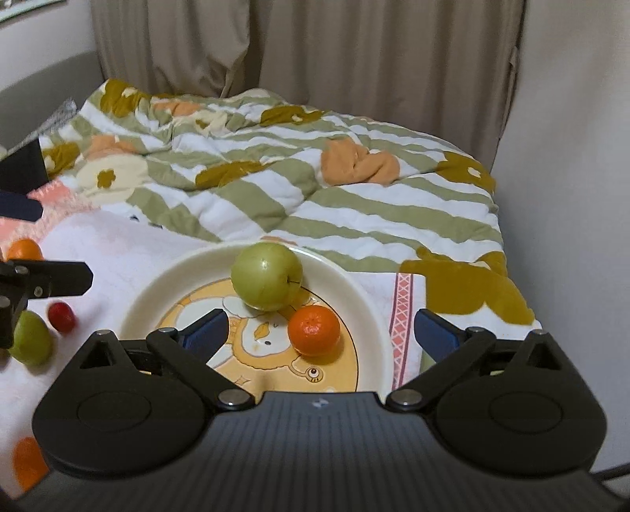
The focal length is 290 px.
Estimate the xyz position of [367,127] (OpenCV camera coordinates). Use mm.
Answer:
(178, -429, 1029)

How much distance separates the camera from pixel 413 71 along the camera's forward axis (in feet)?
3.375

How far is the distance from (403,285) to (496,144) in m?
1.054

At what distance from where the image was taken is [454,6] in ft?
2.574

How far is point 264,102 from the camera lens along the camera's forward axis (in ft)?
3.560

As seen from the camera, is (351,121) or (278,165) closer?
(278,165)

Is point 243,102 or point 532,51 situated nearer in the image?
point 532,51

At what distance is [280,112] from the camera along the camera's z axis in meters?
1.047

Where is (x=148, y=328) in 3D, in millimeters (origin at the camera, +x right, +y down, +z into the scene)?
(-136, 69, 200)

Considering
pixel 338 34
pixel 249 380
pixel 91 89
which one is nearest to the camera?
pixel 249 380

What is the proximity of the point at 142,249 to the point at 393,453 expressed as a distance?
318mm

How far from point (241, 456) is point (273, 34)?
1366 millimetres

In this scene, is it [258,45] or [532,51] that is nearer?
[532,51]

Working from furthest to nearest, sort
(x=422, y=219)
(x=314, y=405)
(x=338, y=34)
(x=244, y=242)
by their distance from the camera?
1. (x=338, y=34)
2. (x=422, y=219)
3. (x=244, y=242)
4. (x=314, y=405)

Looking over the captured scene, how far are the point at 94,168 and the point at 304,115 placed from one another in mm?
800

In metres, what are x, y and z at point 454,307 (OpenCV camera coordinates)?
(0.185, 0.088, 0.365)

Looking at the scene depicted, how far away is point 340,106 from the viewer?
4.045ft

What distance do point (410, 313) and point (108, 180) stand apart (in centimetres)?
82.9

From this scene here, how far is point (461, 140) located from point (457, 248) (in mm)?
832

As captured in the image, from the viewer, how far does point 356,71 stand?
109.8 cm

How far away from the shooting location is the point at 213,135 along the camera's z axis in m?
0.937

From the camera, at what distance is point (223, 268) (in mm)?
249

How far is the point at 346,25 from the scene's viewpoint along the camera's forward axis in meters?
0.965
